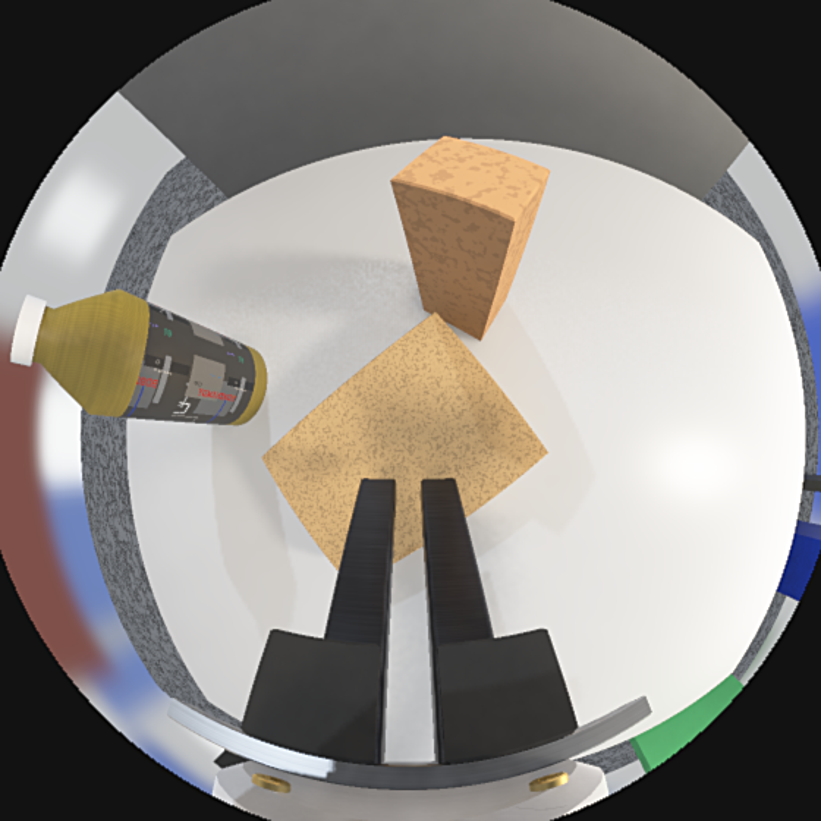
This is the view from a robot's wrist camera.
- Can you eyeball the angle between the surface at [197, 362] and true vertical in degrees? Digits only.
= 0
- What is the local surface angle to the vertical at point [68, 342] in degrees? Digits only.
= 30
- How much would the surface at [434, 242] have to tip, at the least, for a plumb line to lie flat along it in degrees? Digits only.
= 0
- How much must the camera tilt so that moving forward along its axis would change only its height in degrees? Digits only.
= 10
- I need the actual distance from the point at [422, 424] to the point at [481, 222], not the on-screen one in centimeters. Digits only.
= 10
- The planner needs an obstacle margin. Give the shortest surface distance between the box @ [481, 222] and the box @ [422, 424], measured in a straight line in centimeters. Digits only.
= 1
